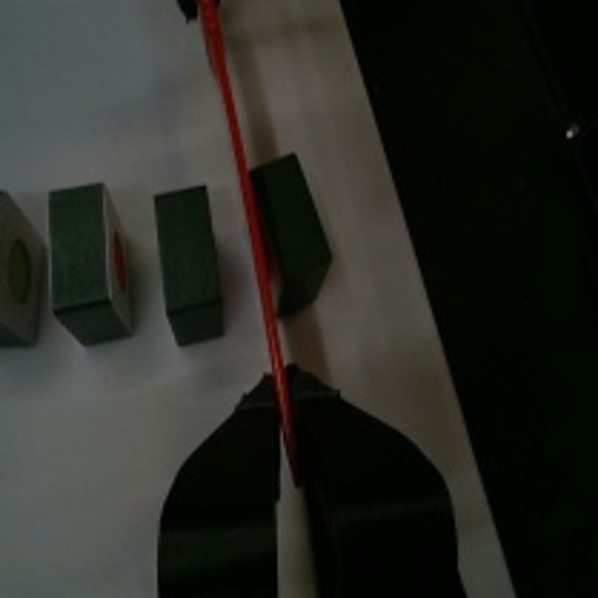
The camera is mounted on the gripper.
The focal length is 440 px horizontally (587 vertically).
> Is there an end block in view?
yes
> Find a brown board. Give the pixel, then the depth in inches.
I don't see a brown board.
